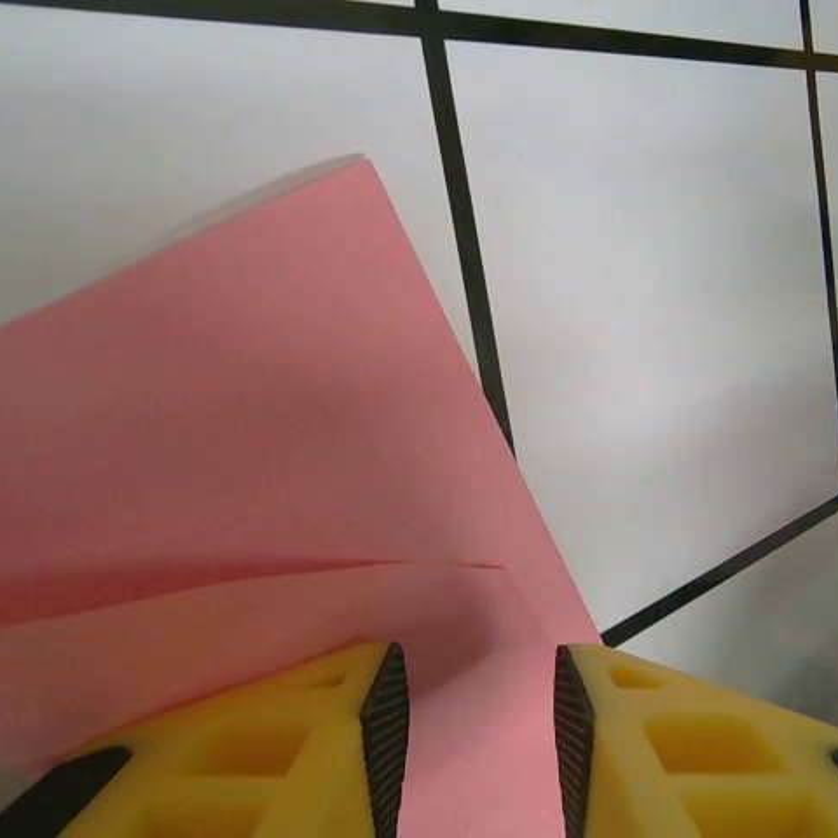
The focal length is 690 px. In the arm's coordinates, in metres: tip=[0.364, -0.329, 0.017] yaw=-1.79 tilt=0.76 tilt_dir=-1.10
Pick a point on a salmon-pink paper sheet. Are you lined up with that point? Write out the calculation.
Salmon-pink paper sheet: at (229, 467)
Spot straight below the gripper: (447, 659)
Gap right in the image ≈ -0.031 m
Gap up in the image ≈ 0.029 m
Image right, in the arm's axes = (cos(yaw), sin(yaw)) = (cos(-1.79), sin(-1.79)) = (-0.217, -0.976)
Image up, in the arm's axes = (-sin(yaw), cos(yaw)) = (0.976, -0.217)
Move = gap right × image right + gap up × image up = -0.031 × (-0.217, -0.976) + 0.029 × (0.976, -0.217) = (0.035, 0.024) m
Target = tip + move = (0.364, -0.329) + (0.035, 0.024) = (0.399, -0.305) m
Distance to move = √(0.035² + 0.024²) = 0.042 m
Lined up (within 0.02 m)? 0.042 ≥ 0.02, so no
